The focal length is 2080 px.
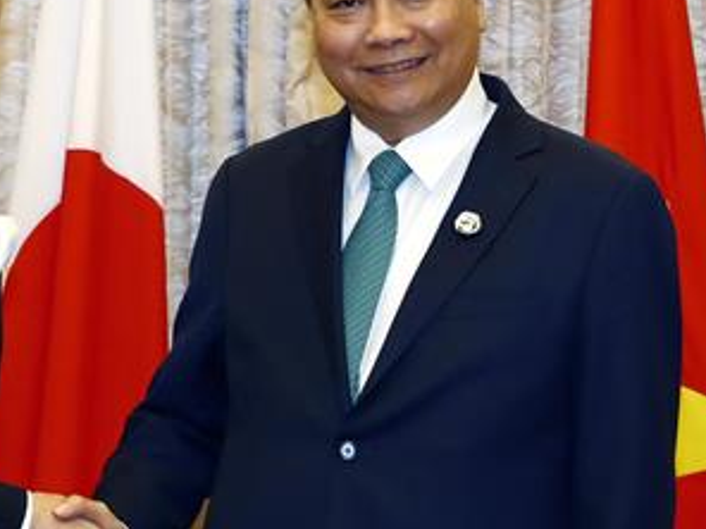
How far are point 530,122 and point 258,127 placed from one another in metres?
1.83

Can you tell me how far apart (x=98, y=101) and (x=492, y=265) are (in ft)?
5.49

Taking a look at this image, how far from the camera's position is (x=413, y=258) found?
2779mm

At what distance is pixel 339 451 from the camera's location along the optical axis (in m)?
2.67

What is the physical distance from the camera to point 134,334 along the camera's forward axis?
4160mm

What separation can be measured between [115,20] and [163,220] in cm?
42

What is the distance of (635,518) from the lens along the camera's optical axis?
261 cm

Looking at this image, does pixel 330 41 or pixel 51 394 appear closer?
pixel 330 41

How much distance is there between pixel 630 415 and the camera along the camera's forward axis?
2.61 m

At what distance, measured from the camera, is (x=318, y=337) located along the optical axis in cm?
274

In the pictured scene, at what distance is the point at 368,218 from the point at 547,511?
1.55ft

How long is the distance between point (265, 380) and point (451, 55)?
0.51 m

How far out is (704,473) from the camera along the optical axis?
422 centimetres

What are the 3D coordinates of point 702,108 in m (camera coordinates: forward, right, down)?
(4.51, 0.74, -0.33)

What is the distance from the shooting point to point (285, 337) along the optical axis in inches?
109

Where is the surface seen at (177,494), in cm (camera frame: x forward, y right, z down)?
(308, -26, 34)

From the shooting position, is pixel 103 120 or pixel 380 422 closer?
pixel 380 422

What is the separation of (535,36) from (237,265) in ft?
6.30

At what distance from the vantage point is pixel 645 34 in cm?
431

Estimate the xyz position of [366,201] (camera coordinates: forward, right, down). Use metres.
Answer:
(2.86, 0.02, -0.09)

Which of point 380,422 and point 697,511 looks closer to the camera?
point 380,422
